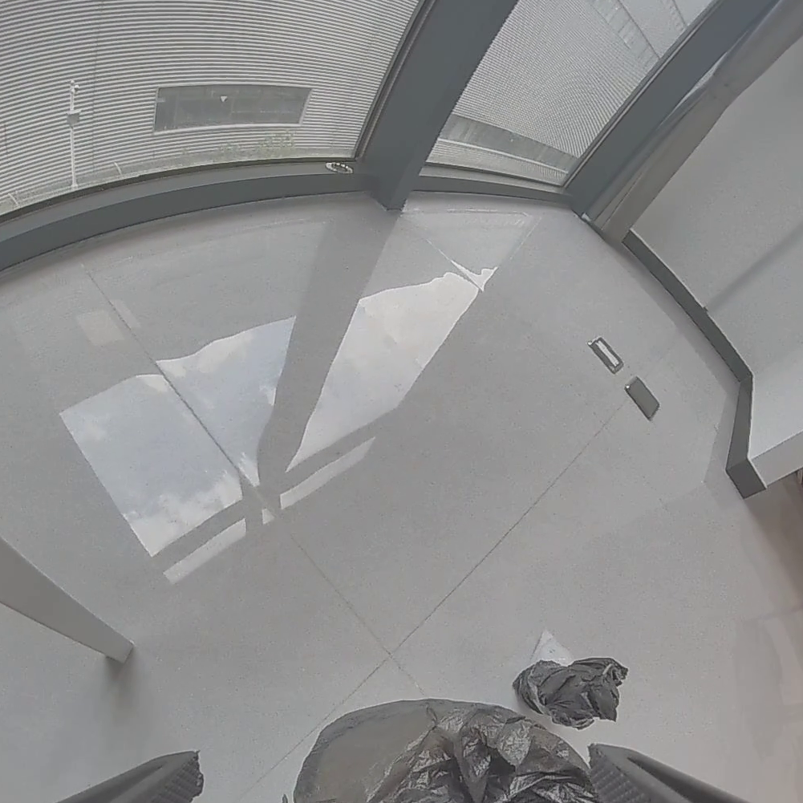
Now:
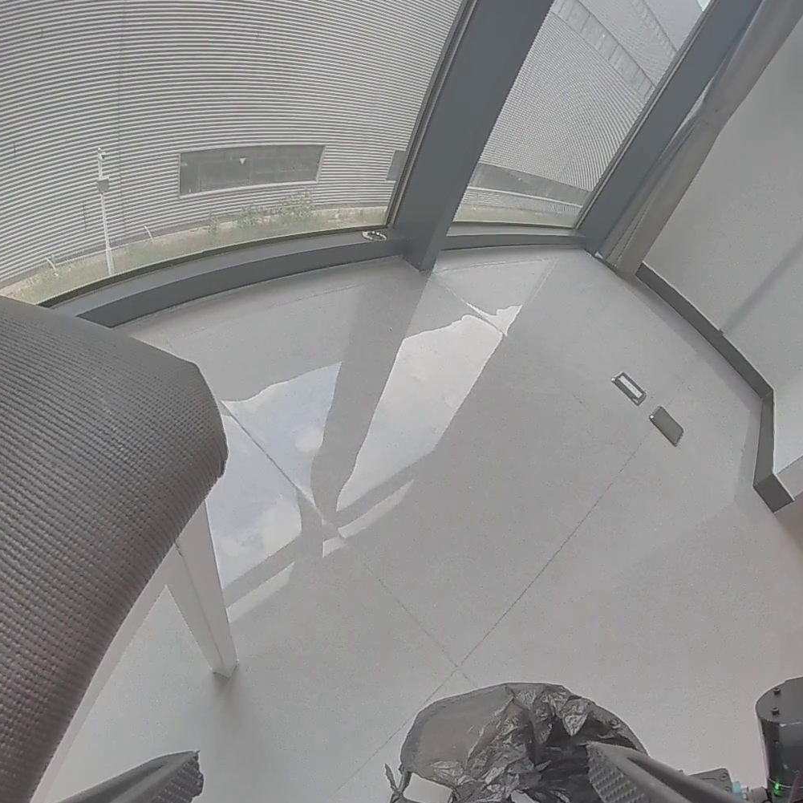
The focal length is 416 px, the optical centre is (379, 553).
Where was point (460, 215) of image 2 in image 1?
[435, 157]
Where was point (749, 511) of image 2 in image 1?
[719, 494]
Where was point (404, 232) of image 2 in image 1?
[372, 167]
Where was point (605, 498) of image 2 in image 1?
[571, 470]
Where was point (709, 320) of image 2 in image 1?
[694, 296]
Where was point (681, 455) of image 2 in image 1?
[654, 430]
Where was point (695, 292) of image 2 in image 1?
[682, 267]
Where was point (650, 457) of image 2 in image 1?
[622, 430]
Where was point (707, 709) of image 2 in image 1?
[663, 704]
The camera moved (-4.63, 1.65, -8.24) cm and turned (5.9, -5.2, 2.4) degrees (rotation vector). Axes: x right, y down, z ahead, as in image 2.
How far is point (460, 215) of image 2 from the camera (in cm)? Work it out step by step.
Same point in image 1: (435, 157)
Lens distortion: too large to triangulate
Estimated depth ≈ 118.5 cm
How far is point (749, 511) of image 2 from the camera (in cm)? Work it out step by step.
Same point in image 1: (719, 494)
Lens distortion: too large to triangulate
Estimated depth ≈ 109.8 cm
